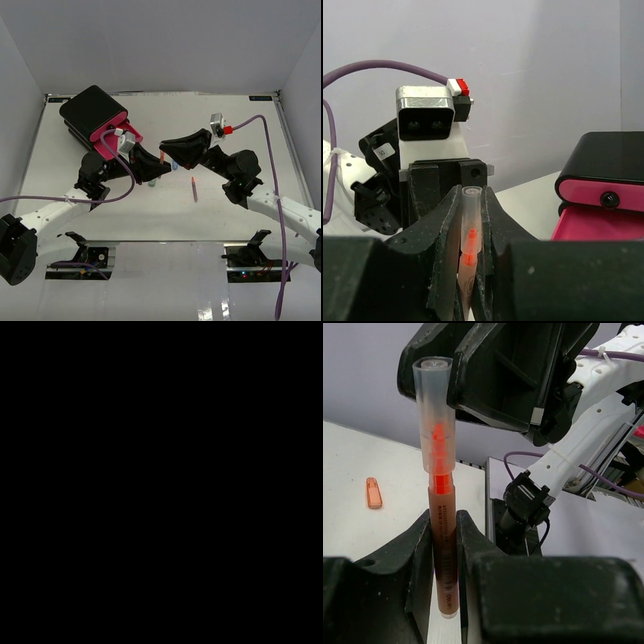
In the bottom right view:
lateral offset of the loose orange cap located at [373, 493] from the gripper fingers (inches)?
6.4 in to the left
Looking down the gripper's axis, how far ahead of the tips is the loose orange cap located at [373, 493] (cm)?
approximately 23.9 cm
